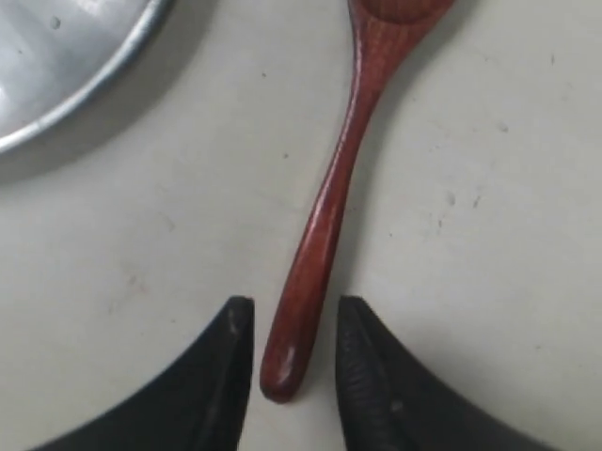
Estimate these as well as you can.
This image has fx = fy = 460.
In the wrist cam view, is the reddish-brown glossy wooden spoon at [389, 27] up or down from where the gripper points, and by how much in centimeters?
up 7.3 cm

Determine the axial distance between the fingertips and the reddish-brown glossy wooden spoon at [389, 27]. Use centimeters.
roughly 5.0 cm

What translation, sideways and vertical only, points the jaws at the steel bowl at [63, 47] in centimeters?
left 7.6 cm, then up 6.7 cm

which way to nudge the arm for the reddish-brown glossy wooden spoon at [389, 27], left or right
right

